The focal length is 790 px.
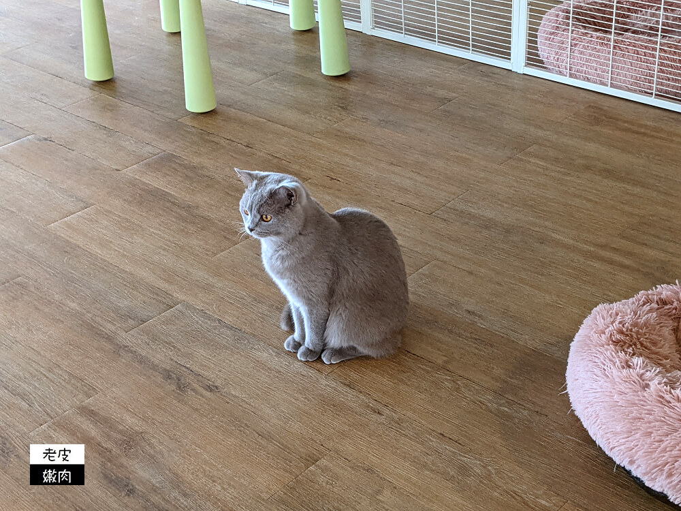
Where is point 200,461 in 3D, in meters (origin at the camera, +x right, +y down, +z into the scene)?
(-0.24, 0.35, 1.33)

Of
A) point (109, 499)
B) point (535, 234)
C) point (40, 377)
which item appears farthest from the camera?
point (535, 234)

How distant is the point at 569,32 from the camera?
8.00 ft

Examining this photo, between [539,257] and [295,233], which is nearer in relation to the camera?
[295,233]

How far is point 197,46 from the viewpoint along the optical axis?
8.02ft

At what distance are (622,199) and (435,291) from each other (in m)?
0.60

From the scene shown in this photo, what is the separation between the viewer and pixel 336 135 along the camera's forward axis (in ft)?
7.73

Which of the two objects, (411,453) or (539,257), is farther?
(539,257)

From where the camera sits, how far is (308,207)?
1401 mm

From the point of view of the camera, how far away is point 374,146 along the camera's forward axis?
7.49 feet

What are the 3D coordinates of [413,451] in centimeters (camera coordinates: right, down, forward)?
(12, 33, 132)

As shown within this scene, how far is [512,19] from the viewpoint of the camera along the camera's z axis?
2.61m

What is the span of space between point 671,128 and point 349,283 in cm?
129

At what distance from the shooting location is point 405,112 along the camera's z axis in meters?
2.45

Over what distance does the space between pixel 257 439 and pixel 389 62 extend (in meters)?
1.76

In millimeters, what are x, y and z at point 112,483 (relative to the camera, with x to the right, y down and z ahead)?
(-377, 376, 1301)

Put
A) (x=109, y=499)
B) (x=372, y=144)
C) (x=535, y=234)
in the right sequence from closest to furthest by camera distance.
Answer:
(x=109, y=499)
(x=535, y=234)
(x=372, y=144)

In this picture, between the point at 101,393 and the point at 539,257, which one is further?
the point at 539,257

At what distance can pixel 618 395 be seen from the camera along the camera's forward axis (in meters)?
1.23

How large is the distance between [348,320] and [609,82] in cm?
144

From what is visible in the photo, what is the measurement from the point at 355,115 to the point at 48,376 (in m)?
1.30

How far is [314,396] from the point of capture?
145cm

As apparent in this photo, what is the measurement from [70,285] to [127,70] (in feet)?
4.35
